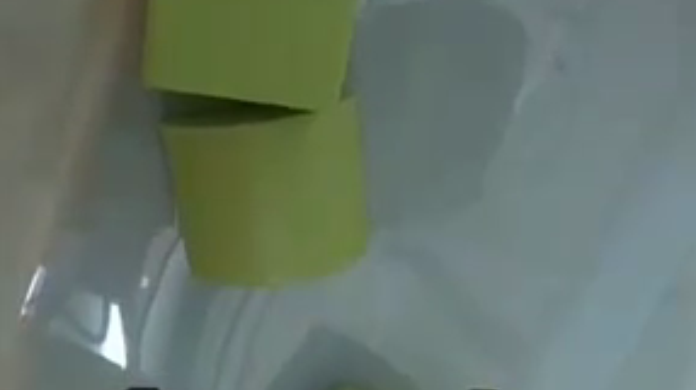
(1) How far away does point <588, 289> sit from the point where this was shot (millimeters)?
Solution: 172
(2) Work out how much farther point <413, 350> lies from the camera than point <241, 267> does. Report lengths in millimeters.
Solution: 36
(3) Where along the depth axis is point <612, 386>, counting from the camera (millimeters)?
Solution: 179
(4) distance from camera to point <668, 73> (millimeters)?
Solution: 162
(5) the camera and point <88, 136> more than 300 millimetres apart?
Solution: no
